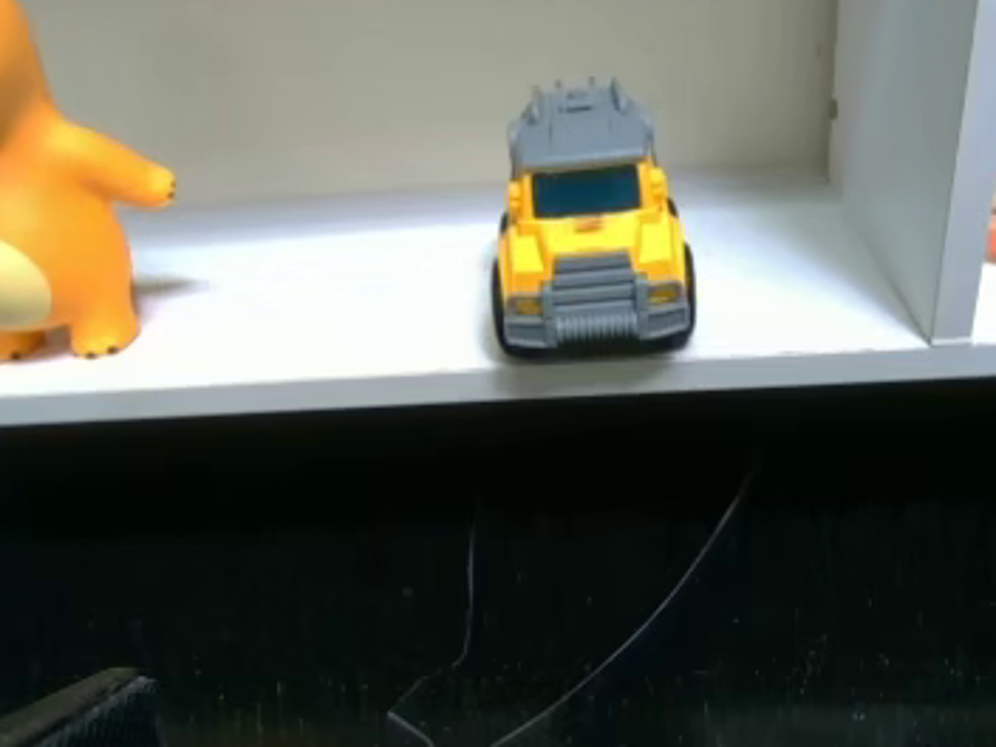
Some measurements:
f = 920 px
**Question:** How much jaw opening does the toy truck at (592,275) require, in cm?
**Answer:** 5.3 centimeters.

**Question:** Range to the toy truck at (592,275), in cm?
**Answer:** 26.5 centimeters.

